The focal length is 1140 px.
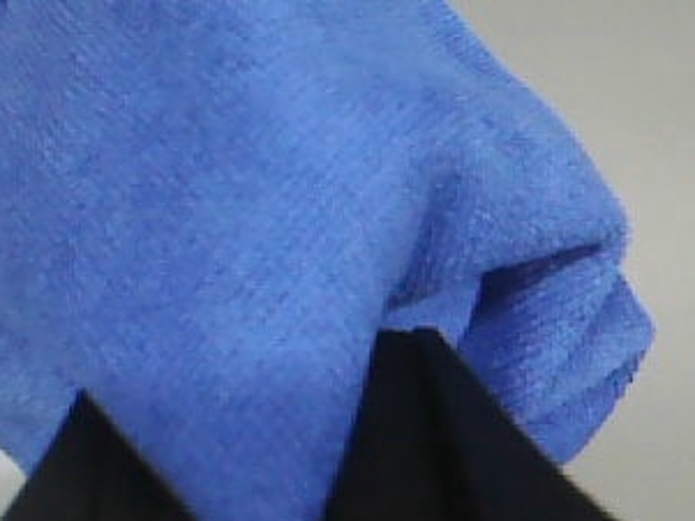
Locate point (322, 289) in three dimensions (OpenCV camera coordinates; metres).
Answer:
(-0.002, 0.003, 0.104)

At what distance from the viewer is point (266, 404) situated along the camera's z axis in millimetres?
95

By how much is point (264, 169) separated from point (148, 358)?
0.070 feet

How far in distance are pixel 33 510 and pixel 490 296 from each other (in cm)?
6.4

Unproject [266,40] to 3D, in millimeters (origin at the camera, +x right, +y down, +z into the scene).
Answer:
(-8, -22, 112)

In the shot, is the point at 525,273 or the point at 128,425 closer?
the point at 128,425

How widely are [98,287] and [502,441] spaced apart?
3.8 centimetres

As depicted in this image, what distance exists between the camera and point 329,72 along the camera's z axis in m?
0.113

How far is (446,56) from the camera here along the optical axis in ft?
0.419

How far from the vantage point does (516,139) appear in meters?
0.126

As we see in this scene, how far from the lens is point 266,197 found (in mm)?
106

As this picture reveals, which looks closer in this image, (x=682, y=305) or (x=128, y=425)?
(x=128, y=425)

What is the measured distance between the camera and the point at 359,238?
4.25 inches

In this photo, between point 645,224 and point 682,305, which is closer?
point 645,224

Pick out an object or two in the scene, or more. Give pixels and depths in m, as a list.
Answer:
- blue cloth (250, 125): 0.109 m

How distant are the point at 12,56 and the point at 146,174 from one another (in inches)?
0.93

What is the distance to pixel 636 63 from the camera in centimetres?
120.6

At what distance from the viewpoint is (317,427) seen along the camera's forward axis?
96 mm
